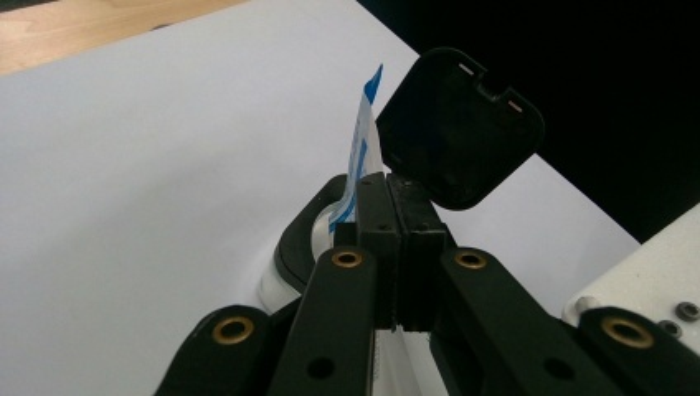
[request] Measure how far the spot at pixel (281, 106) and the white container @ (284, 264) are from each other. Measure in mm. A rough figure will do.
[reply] roughly 200 millimeters
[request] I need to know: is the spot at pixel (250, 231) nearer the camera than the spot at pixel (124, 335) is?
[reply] no
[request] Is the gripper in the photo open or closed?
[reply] The gripper's jaws appear to be closed.
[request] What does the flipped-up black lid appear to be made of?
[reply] The black lid appears to be made of plastic.
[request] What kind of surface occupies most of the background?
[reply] A plain white, flat surface.
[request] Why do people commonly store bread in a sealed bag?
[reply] A sealed bag helps to keep bread from drying out.
